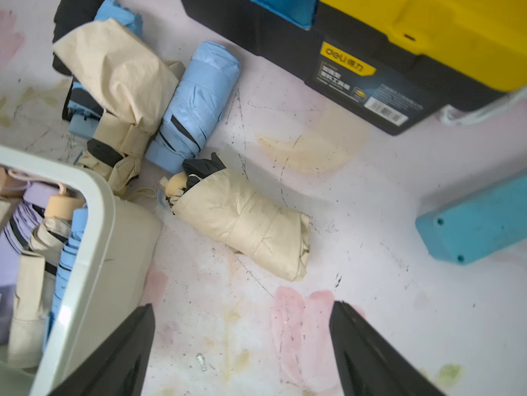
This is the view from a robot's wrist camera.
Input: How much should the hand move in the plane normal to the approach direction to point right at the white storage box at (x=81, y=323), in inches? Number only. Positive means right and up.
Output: (-4.0, -2.0)
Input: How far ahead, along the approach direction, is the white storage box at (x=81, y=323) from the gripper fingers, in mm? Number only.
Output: 31
